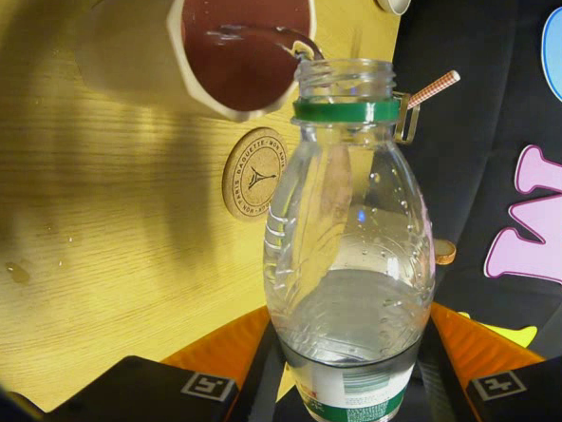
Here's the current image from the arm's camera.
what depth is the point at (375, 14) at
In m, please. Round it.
About 0.43m.
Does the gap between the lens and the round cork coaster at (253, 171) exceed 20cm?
Yes.
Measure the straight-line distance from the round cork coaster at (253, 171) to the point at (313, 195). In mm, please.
About 209mm.
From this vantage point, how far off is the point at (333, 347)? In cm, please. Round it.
About 10cm.
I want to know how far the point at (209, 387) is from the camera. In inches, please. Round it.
About 3in.
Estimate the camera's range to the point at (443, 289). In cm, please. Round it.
About 67cm.
